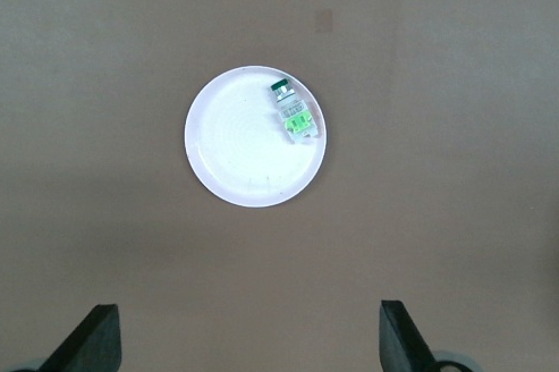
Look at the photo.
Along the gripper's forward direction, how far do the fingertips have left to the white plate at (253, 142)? About 426mm
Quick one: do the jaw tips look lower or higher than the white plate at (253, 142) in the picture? Lower
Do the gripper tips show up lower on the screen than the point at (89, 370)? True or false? False
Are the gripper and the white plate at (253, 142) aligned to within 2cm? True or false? False
